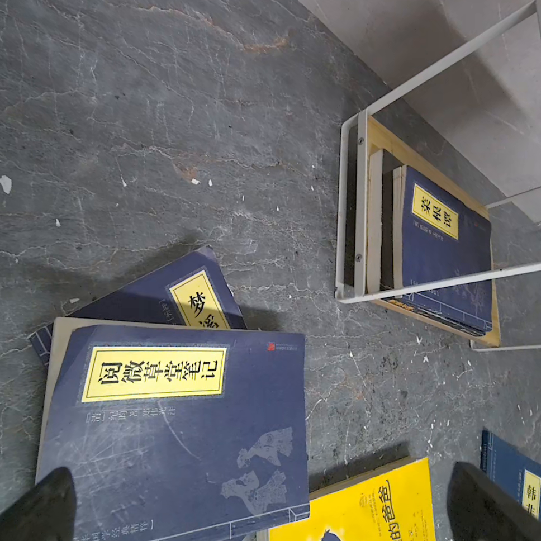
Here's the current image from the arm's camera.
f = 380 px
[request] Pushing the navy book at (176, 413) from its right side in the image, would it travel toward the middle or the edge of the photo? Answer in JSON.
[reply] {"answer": "the edge"}
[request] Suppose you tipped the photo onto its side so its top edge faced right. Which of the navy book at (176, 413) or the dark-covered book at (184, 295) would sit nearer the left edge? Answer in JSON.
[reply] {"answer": "the navy book"}
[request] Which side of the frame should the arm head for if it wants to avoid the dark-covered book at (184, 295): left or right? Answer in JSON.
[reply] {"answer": "right"}
